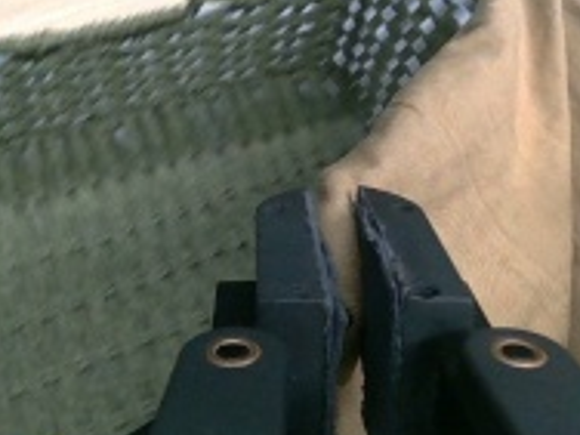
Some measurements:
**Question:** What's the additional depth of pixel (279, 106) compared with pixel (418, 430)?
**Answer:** 268 millimeters.

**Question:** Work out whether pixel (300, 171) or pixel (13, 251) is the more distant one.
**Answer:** Pixel (300, 171).

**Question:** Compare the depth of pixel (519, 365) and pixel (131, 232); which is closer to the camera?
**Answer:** Pixel (519, 365).

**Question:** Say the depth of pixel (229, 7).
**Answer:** 295 millimeters.

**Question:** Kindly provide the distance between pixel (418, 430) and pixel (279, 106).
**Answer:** 281 millimeters.

